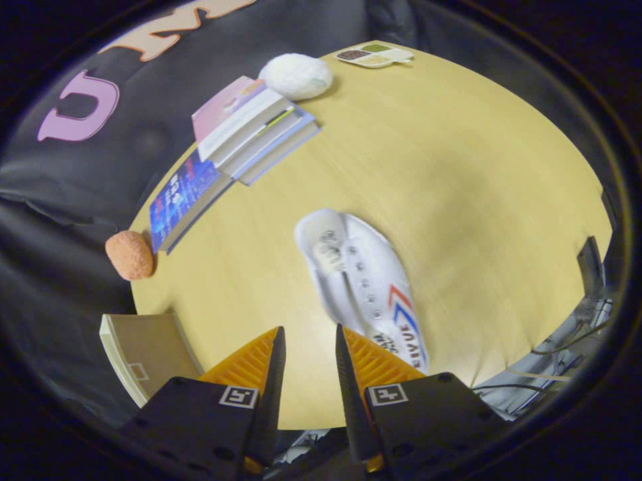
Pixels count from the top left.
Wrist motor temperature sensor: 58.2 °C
Length of the straight line joining the beige storage box at (144,351) and the spot at (297,218) in meters? Roughly is fine.
0.39 m.
Nearer to camera: the round wooden table at (467,201), or the spot at (443,383)?
The spot at (443,383).
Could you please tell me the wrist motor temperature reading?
The wrist motor temperature reading is 58.2 °C.
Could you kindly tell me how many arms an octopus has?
An octopus has eight arms.
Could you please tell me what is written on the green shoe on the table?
The shoe on the table is actually white rather than green, and its lettering is hard to read clearly.
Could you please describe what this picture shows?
A robot gripper is positioned over a light wooden-coloured table holding a white shoe, some books, a beige box and a few other small items, with dark material around it.
Give me the range from the camera to the spot at (396,192). Use meters. Roughly is fine.
0.26 m.
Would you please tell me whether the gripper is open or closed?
It is slightly open.
How far does the camera sit from the orange ball at (130,254) in meters? Roughly is fine.
0.38 m.
